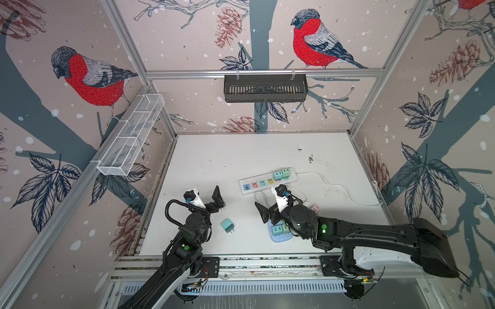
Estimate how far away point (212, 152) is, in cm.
114.6
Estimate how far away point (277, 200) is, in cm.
62.5
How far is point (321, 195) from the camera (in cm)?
95.3
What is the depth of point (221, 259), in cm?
78.2
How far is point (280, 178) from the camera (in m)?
0.969
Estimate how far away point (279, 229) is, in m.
0.773
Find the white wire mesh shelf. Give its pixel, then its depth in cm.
(130, 136), 79.5 cm
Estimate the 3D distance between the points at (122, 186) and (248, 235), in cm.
59.1
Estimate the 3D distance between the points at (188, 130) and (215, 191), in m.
0.661
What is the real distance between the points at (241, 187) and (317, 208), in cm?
37.2
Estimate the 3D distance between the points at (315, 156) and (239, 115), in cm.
53.0
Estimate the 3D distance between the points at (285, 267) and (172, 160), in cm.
81.4
